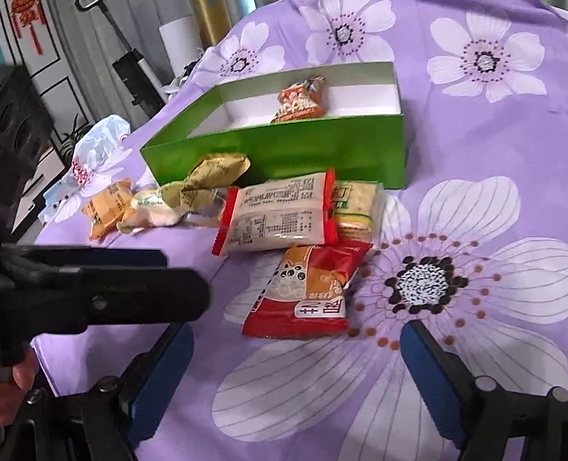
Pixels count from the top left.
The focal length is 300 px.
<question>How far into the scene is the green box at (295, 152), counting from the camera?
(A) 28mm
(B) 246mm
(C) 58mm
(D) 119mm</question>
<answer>(B)</answer>
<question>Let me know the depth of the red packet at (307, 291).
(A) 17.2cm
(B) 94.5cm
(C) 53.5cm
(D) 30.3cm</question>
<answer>(A)</answer>
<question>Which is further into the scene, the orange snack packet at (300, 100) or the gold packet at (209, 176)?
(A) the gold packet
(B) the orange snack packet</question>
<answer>(B)</answer>
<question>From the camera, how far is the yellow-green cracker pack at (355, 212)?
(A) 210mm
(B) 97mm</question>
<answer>(A)</answer>
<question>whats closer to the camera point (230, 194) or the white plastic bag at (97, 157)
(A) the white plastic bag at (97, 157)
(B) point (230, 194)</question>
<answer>(B)</answer>
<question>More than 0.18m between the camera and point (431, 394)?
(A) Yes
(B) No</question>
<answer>(B)</answer>
